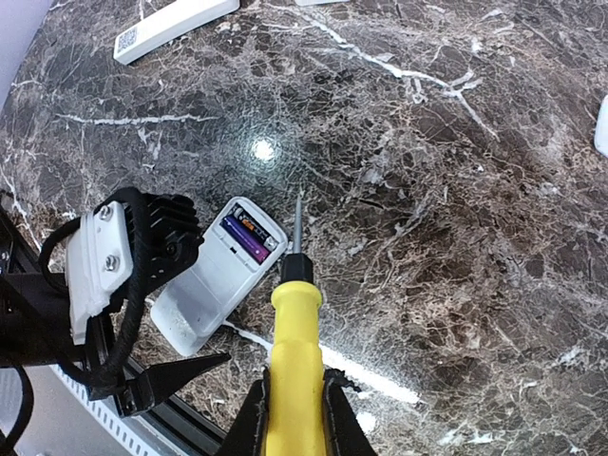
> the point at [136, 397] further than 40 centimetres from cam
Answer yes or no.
no
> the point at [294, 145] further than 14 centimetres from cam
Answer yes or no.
yes
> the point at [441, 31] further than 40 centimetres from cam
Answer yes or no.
no
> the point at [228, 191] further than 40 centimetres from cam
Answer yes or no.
no
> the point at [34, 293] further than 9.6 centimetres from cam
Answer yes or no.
yes
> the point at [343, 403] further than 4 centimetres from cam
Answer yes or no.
yes
